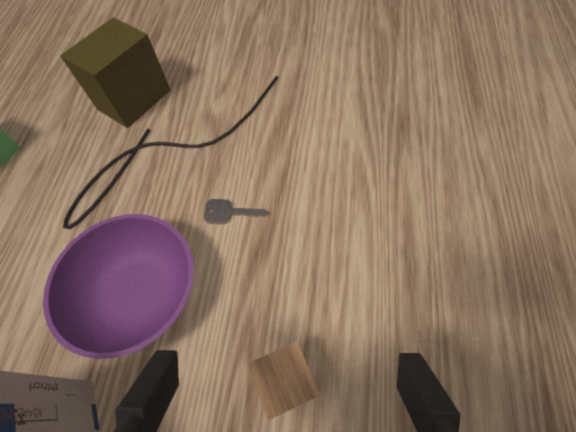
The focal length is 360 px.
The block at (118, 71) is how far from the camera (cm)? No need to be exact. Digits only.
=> 27
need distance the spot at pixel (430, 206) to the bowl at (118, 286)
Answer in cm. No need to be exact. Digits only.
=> 22
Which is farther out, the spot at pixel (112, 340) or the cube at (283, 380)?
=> spot at pixel (112, 340)
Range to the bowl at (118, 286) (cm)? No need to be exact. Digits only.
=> 24
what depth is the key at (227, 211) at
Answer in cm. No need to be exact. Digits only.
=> 26
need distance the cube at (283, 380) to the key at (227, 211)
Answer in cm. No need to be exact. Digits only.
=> 12
